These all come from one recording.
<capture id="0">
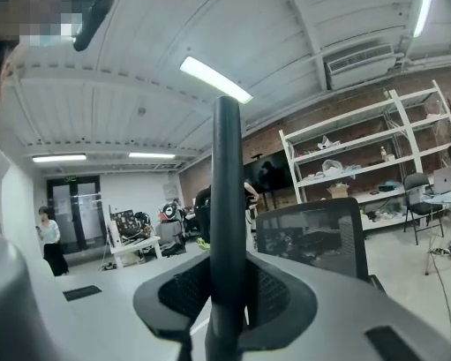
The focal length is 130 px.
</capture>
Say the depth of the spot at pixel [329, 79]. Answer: 1.77m
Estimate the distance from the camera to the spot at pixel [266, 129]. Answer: 3.14m
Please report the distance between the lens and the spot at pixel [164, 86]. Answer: 1.78m
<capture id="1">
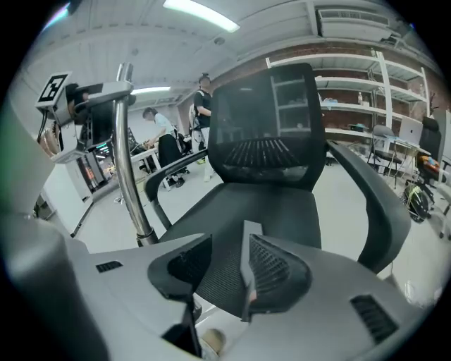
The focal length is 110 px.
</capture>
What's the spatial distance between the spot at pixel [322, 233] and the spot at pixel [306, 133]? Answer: 0.87m
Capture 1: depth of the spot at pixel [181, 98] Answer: 3.74m
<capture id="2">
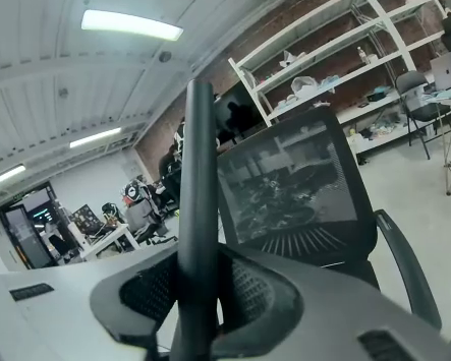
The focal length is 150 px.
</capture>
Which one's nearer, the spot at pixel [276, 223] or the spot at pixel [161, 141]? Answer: the spot at pixel [276, 223]
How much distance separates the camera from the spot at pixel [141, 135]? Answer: 4.42m
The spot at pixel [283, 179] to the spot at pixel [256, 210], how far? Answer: 0.14m
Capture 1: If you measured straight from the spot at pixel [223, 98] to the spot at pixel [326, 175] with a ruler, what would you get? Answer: 1.82m
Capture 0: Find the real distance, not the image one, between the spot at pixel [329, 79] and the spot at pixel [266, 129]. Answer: 1.76m
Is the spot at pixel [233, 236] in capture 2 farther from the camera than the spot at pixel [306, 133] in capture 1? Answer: yes
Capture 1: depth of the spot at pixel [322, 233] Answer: 0.66m
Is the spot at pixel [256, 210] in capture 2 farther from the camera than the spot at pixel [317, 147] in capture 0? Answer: no
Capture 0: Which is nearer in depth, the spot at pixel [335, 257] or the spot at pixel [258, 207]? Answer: the spot at pixel [335, 257]
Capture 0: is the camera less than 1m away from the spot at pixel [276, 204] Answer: no
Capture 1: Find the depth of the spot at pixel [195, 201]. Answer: 1.44m
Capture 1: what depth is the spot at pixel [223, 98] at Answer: 0.46m
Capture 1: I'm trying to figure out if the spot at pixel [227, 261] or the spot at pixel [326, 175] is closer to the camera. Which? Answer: the spot at pixel [227, 261]
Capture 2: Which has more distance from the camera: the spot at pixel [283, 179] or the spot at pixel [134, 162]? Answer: the spot at pixel [134, 162]
